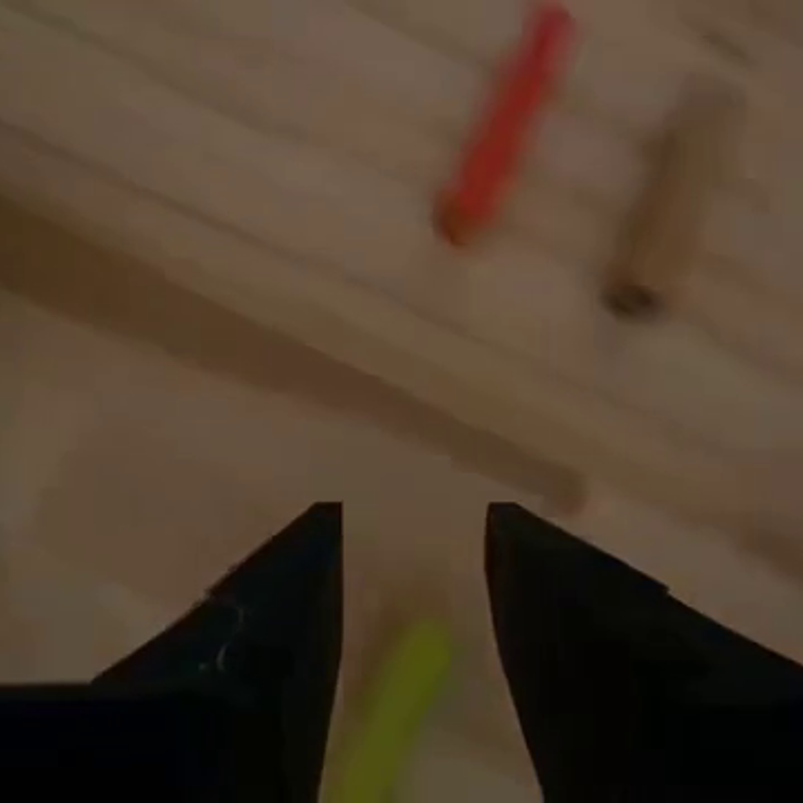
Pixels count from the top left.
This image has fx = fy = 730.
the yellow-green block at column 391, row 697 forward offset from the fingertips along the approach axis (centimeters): 7
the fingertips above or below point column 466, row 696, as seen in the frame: above
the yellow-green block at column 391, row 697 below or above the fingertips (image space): below
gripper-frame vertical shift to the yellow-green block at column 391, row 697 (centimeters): 10 down
